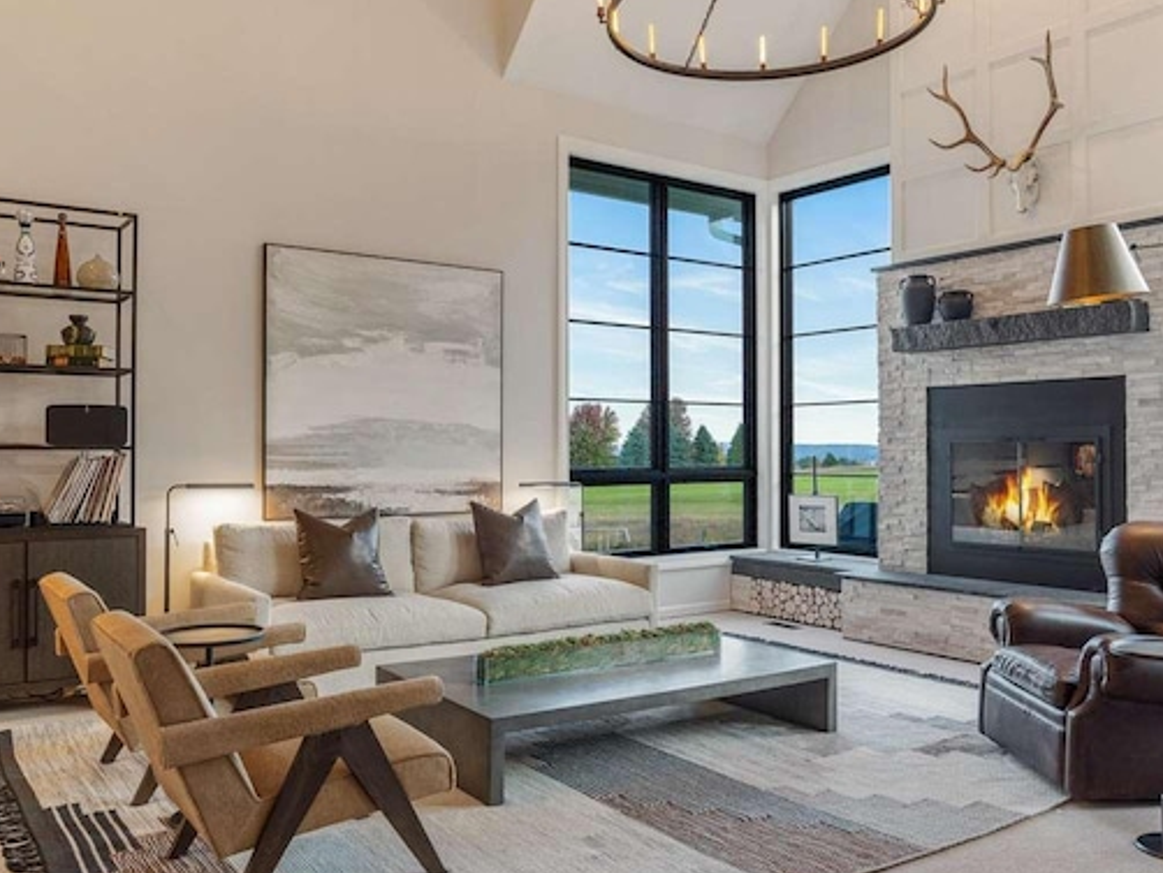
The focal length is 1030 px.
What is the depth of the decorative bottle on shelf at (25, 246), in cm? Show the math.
Edge pixels: (25, 209), (25, 283)
Physical size: about 34.5 cm
Size in pixels = 283 - 209 = 74 px
Distance from the camera = focal length * physical size / size in pixels = 1030 * 34.5 / 74 = 480.2 cm
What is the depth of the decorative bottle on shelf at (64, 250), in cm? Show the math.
Edge pixels: (63, 212), (63, 288)
Physical size: about 36.3 cm
Size in pixels = 288 - 212 = 76 px
Distance from the camera = focal length * physical size / size in pixels = 1030 * 36.3 / 76 = 492.0 cm
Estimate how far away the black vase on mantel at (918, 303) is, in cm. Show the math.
Edge pixels: (919, 274), (919, 325)
Physical size: about 32.8 cm
Size in pixels = 325 - 274 = 51 px
Distance from the camera = focal length * physical size / size in pixels = 1030 * 32.8 / 51 = 662.4 cm
